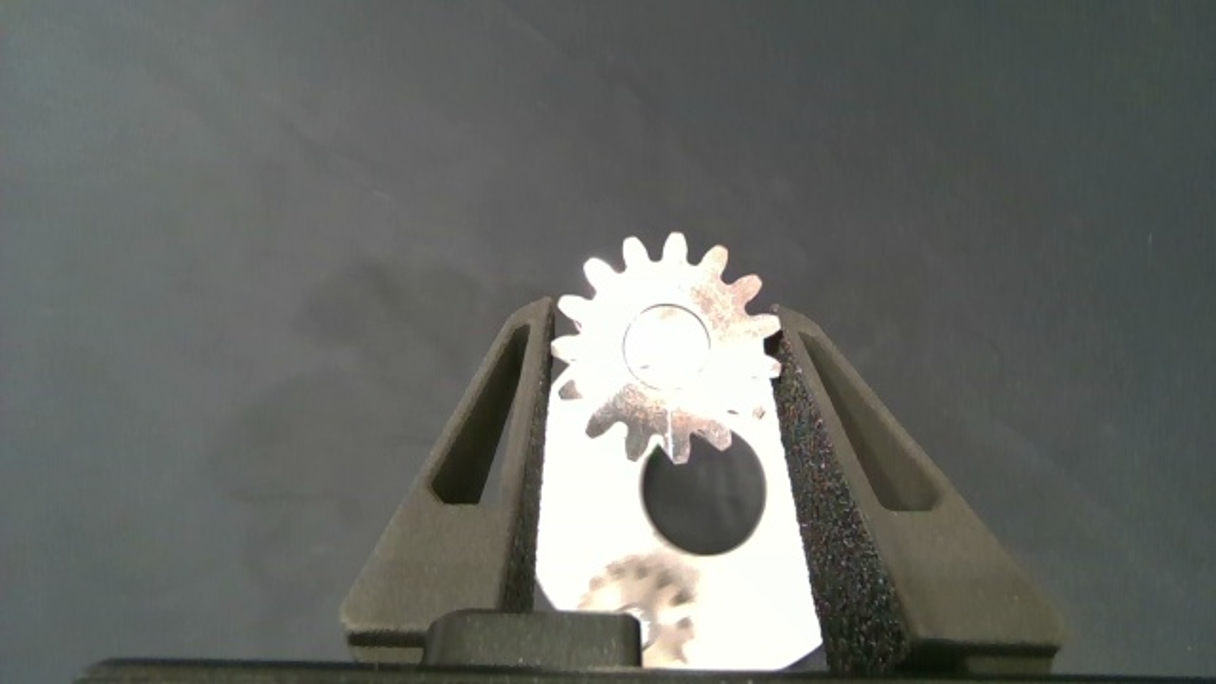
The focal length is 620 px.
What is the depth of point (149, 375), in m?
0.26
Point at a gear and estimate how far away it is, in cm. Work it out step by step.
Location: (665, 358)
Edge pixels: (551, 347), (760, 347)
Span in pixels = 760 − 551 = 209 px
Physical span ≈ 3.7 cm
Depth = focal length × physical span / span in pixels = 620 × 3.7 / 209 = 11.0 cm
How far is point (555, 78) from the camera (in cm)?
29.5
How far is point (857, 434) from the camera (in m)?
0.10
